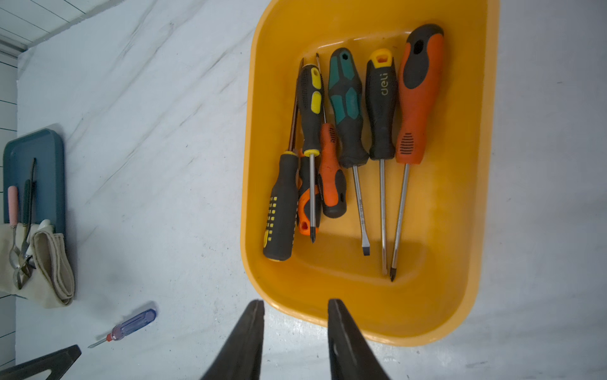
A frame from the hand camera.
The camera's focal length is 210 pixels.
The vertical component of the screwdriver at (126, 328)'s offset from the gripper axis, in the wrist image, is 0.216 metres down.
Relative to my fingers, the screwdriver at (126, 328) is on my left.
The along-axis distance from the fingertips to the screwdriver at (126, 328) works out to 0.126 metres.
